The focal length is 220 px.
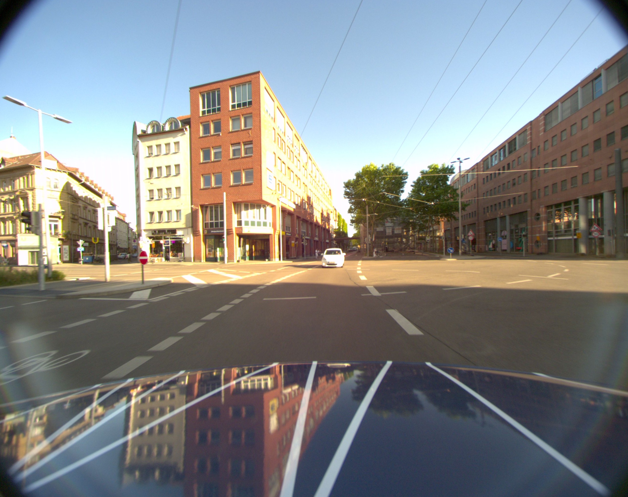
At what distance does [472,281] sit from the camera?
1354 cm

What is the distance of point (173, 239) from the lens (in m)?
34.2

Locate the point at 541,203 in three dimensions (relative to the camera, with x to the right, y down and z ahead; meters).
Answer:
(32.44, -6.80, 31.58)

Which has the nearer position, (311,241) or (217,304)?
(217,304)

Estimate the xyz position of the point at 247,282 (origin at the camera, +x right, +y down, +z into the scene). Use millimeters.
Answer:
(-3367, 1564, 10964)

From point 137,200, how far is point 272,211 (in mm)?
21185

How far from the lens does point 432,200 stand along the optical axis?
43062 millimetres

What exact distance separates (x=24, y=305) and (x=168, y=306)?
5.69 m

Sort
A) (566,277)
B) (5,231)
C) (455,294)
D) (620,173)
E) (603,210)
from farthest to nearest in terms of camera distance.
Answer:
1. (5,231)
2. (603,210)
3. (620,173)
4. (566,277)
5. (455,294)

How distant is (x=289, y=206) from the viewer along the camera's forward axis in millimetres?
34011

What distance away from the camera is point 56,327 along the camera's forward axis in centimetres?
523

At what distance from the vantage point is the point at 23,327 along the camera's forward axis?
540 cm

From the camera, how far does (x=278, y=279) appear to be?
11606mm

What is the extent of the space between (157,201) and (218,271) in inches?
776

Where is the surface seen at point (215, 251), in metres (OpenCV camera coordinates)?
(-12.84, 0.00, 28.56)

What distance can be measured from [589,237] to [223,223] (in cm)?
3890

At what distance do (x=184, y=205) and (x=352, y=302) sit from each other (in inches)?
1084

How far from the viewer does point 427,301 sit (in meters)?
8.84

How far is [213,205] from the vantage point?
2801 centimetres

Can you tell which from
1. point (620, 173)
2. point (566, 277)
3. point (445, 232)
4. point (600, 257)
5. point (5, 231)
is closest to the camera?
point (566, 277)

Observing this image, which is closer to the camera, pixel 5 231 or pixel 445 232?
pixel 5 231

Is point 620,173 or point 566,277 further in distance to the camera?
point 620,173

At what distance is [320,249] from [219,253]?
3240cm
